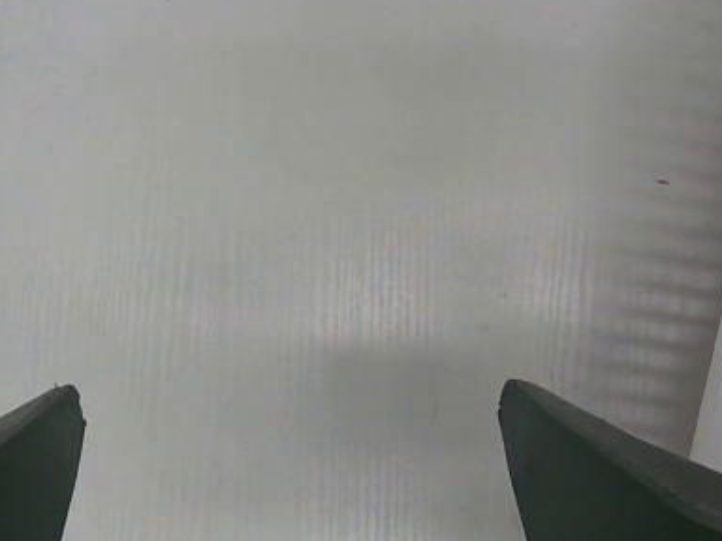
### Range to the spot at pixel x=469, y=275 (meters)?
0.29 meters.

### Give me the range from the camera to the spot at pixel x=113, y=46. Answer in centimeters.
32 centimeters.

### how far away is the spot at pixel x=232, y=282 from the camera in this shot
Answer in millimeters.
304 millimeters.

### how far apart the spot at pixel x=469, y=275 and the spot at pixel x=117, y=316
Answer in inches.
6 inches.

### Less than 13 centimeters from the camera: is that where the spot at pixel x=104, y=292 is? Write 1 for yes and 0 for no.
0

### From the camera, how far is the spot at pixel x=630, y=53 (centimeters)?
29 centimeters.

